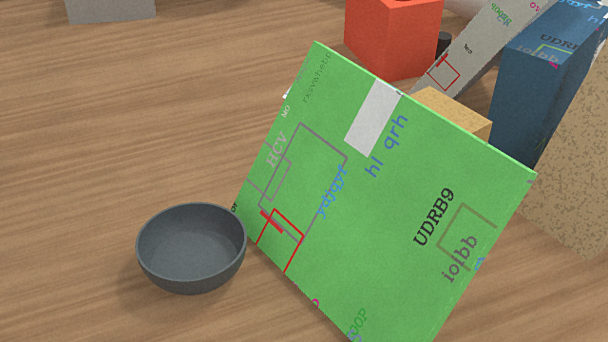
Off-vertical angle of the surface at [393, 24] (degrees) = 0
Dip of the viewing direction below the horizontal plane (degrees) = 39
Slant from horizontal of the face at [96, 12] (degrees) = 90
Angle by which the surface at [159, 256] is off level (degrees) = 1
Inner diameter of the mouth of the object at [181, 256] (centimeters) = 6
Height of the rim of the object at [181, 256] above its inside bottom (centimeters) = 2
